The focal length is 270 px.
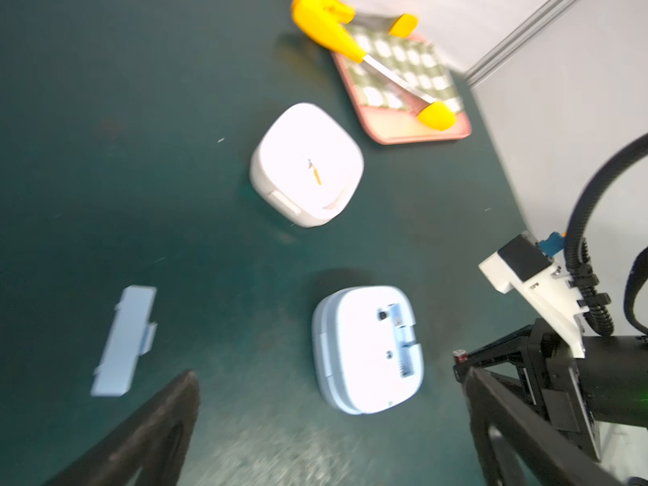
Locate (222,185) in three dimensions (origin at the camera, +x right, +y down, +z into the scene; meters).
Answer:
(-0.083, -0.045, 0.227)

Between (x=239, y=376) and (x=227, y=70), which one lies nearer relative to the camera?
(x=239, y=376)

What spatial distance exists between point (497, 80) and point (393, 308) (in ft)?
2.309

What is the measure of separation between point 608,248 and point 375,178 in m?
0.535

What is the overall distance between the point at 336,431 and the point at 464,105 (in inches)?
25.64

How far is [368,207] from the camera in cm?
31.6

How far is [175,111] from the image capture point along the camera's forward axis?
0.224 meters

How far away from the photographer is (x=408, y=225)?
34.8 cm

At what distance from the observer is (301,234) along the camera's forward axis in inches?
10.00

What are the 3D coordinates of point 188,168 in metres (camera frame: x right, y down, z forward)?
(-0.106, -0.055, 0.216)

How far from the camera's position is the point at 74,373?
0.498 ft

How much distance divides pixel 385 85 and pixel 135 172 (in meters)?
0.339

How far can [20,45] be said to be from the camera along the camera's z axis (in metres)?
0.181

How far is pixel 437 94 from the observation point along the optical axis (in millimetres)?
479

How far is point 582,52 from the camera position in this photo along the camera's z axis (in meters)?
0.530

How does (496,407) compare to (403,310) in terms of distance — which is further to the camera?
(403,310)

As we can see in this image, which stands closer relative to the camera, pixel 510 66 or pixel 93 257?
pixel 93 257
